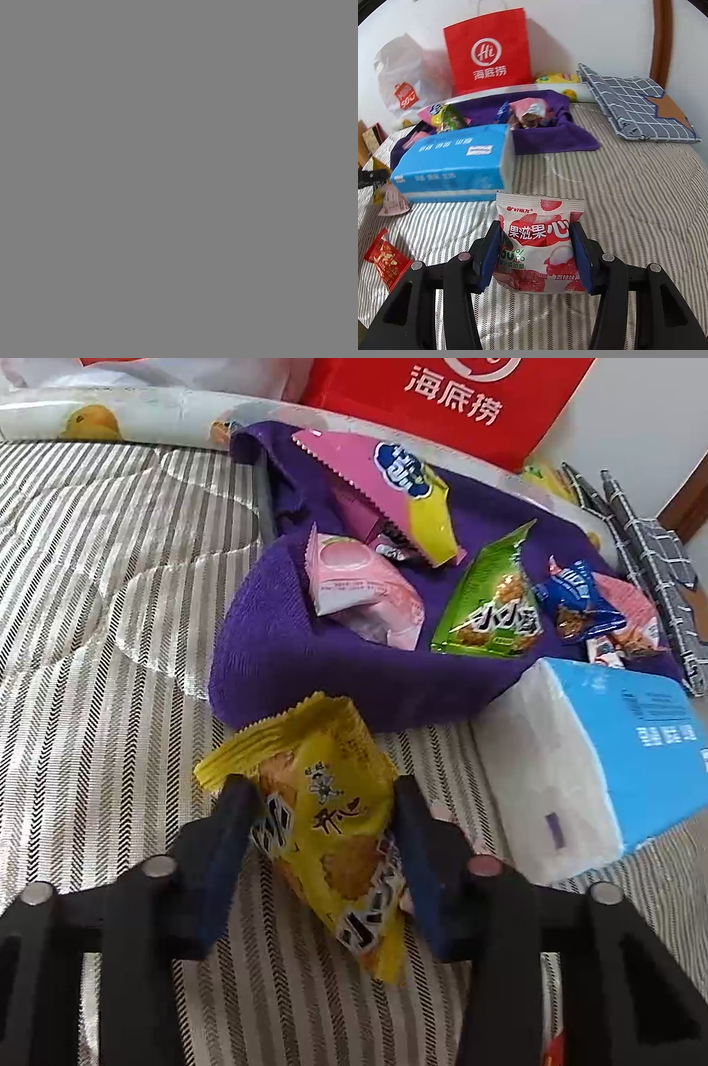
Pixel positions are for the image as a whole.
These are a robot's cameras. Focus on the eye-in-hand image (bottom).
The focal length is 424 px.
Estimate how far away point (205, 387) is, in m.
0.25
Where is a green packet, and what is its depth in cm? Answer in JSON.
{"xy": [499, 608], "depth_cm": 19.9}
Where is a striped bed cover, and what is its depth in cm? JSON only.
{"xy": [19, 649], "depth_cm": 14.3}
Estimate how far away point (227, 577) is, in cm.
20.2
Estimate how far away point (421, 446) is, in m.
0.30
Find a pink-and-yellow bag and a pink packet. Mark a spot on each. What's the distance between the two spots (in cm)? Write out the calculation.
Pink-and-yellow bag: at (396, 491), depth: about 20.2 cm
Pink packet: at (362, 594), depth: about 17.6 cm
Offset in the image plane: about 6.5 cm
Depth offset = 20.2 - 17.6 = 2.6 cm
Distance = sqrt(offset in the image plane^2 + depth offset^2) = sqrt(6.5^2 + 2.6^2) = 7.0 cm
